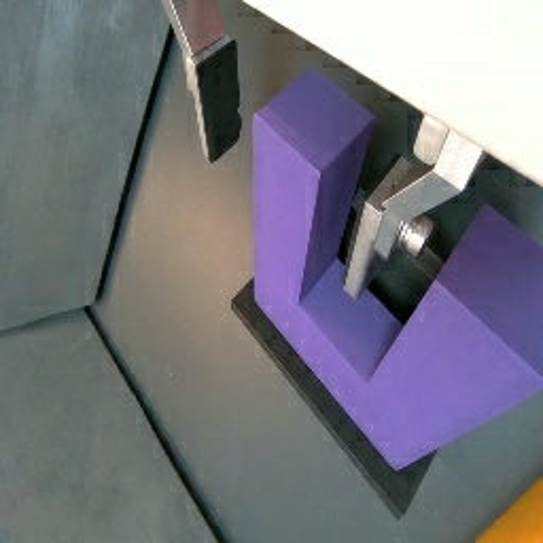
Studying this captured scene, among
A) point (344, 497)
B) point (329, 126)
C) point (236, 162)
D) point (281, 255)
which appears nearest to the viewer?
point (329, 126)

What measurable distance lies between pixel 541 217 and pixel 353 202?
0.284 feet

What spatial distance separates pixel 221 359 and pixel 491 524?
0.583 ft

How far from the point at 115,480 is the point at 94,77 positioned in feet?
0.810

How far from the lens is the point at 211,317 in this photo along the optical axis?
25.6 cm

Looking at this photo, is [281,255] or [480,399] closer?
[480,399]

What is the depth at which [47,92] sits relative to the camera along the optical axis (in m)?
0.253

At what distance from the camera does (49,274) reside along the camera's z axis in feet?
1.015

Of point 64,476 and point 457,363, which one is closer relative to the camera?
point 457,363

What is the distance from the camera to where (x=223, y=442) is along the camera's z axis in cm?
25.9

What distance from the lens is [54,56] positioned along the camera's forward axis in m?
0.244

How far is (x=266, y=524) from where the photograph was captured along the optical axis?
0.244m

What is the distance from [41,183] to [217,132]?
0.204 meters

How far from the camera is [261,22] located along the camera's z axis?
21.3 cm

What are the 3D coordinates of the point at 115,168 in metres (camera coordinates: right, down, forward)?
(-0.127, -0.065, 0.279)

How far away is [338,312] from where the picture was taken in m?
0.154

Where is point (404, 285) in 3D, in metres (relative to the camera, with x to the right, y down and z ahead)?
(0.073, 0.006, 0.174)

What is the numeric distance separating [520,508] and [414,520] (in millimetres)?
53

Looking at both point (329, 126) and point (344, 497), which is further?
point (344, 497)

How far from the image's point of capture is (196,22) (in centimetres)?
13.3

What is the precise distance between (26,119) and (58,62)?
4.5 centimetres

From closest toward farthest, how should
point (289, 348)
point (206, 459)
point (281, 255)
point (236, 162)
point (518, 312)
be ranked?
point (518, 312) → point (281, 255) → point (289, 348) → point (236, 162) → point (206, 459)

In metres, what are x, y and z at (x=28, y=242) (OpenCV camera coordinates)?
(-0.214, -0.019, 0.296)
